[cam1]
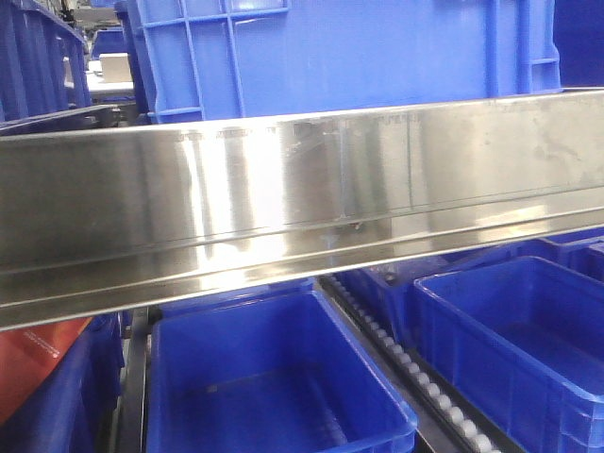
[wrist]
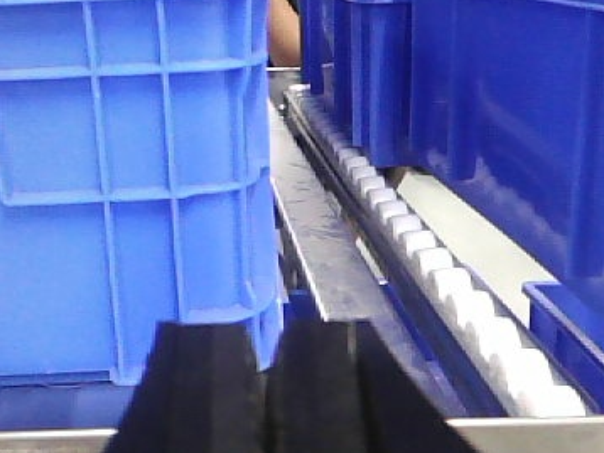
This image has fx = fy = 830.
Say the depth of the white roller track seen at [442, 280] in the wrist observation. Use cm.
51.3

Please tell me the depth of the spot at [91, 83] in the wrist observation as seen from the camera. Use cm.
29.3

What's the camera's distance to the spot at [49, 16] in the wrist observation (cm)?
28.0

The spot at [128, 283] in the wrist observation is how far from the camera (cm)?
32.8

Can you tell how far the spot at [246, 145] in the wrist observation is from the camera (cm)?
32.5

